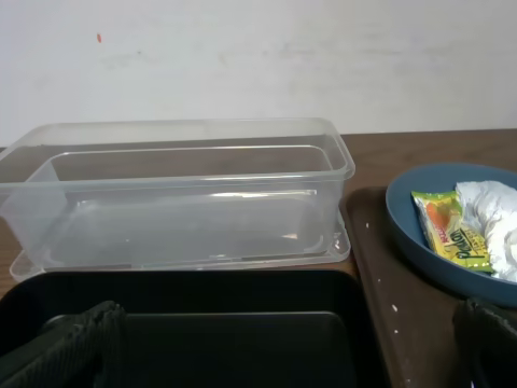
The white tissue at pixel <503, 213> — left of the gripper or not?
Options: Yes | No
No
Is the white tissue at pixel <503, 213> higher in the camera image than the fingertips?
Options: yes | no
yes
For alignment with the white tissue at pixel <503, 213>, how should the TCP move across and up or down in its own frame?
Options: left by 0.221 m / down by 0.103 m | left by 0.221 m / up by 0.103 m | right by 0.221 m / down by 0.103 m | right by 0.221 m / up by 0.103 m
right by 0.221 m / down by 0.103 m
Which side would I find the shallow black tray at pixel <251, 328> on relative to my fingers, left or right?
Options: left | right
left
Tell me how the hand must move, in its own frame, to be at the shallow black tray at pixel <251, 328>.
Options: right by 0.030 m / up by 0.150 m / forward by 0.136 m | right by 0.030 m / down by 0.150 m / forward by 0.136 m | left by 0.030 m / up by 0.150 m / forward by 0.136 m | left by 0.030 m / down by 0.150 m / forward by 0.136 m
left by 0.030 m / down by 0.150 m / forward by 0.136 m
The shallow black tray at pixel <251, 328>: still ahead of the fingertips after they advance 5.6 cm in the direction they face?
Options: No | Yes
Yes
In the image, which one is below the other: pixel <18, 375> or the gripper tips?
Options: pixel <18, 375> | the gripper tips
pixel <18, 375>
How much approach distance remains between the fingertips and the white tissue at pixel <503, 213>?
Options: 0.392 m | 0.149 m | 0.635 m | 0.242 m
0.242 m
